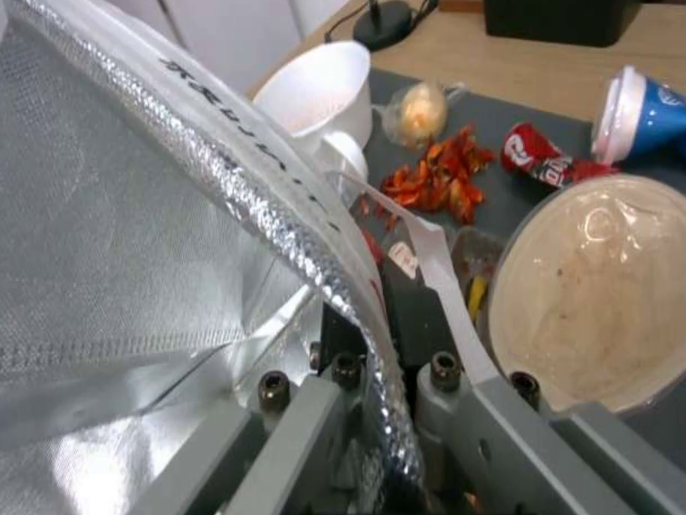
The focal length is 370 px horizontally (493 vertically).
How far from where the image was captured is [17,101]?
0.134 meters

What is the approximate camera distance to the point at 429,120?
1.875ft

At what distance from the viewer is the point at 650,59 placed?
54.6cm

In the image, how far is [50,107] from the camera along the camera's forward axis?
0.460ft

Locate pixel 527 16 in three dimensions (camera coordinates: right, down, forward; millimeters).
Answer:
(322, -316, 634)

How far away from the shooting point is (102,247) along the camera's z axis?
165mm

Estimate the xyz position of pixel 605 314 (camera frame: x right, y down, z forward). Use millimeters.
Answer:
(248, 40, 342)

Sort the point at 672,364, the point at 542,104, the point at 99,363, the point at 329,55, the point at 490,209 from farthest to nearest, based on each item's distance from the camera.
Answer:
the point at 329,55
the point at 542,104
the point at 490,209
the point at 672,364
the point at 99,363

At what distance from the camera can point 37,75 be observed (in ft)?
0.447

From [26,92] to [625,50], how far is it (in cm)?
74.4

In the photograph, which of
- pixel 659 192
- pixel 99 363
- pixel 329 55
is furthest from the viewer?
pixel 329 55

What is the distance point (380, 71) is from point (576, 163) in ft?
1.475

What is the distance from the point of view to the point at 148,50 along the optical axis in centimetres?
10.1

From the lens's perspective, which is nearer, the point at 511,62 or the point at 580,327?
the point at 580,327

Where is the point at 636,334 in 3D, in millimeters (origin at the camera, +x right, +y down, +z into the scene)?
(253, 50, 311)

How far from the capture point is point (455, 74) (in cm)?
70.5

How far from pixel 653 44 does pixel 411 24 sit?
0.452 meters

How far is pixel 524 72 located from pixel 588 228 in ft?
1.171

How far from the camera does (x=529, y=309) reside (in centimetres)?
35.0

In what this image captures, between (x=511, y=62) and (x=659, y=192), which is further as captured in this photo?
(x=511, y=62)

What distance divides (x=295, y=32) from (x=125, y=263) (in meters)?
1.371

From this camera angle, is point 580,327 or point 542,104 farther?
point 542,104

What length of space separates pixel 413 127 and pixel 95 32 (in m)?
0.526
